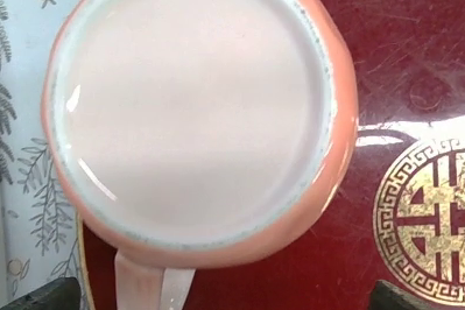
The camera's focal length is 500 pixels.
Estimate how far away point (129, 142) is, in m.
0.12
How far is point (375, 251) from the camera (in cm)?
20.4
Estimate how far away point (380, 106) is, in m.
0.20
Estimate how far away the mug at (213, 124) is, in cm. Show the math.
Real size ≈ 7.8 cm
Endpoints: (61, 187), (352, 67)
Size in pixels = sqrt((352 - 61)^2 + (187 - 67)^2) = 315 px
Depth = focal length * real size / size in pixels = 500 * 7.8 / 315 = 12.4 cm
